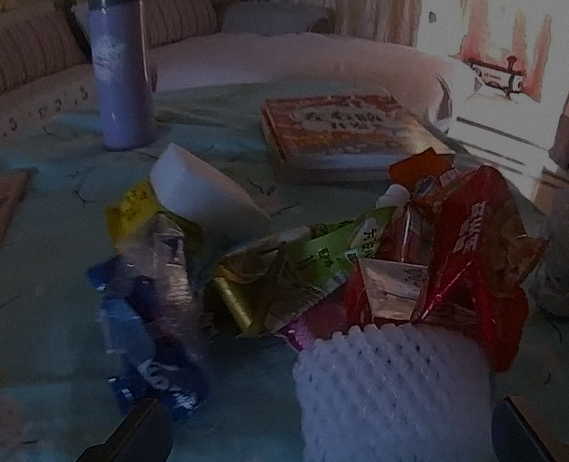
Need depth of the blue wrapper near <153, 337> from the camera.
18.0 cm.
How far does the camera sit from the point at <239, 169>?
38.8 cm.
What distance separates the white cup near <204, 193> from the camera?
25.6 cm.
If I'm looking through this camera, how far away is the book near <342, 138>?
38.6 cm.
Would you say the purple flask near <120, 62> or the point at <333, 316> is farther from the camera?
The purple flask near <120, 62>.
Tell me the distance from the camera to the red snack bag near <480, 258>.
15.7 cm.
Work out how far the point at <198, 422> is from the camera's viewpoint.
18.1 cm.
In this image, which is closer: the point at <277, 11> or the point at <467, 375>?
The point at <467, 375>.
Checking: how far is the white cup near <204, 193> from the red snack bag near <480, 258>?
16.4 cm.
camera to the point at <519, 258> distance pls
18.0 cm.
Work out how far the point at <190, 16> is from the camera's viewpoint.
197.6 cm.
